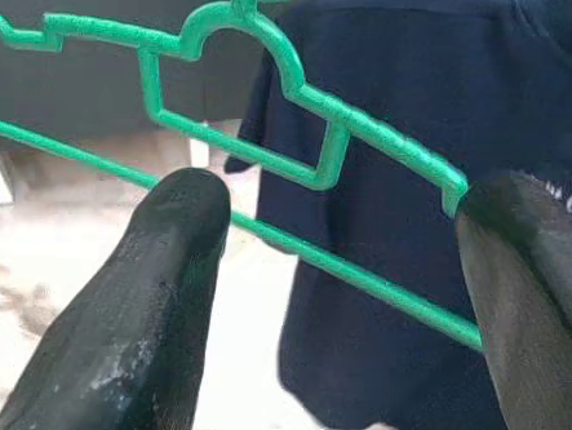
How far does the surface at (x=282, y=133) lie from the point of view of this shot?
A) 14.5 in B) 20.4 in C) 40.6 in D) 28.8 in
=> A)
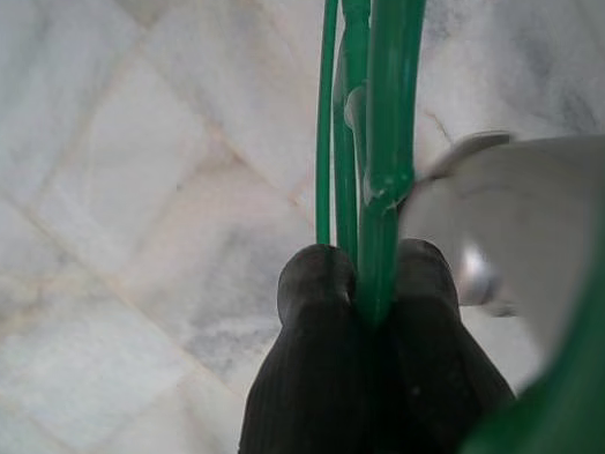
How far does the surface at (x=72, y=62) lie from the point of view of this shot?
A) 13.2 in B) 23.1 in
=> B)
